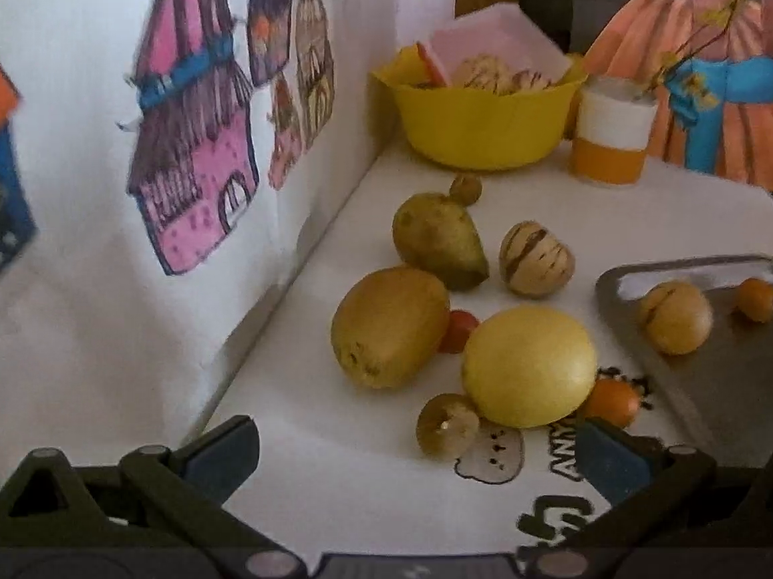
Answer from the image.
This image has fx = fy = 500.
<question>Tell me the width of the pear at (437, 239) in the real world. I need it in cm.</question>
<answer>approx. 5.0cm</answer>
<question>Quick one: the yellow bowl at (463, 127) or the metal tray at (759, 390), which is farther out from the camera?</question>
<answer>the yellow bowl</answer>
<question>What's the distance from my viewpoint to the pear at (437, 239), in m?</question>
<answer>approx. 0.295m</answer>
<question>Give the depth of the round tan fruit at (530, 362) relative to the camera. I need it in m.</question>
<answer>approx. 0.199m</answer>
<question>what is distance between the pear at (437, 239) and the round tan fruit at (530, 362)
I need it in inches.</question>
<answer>approx. 4.7in</answer>
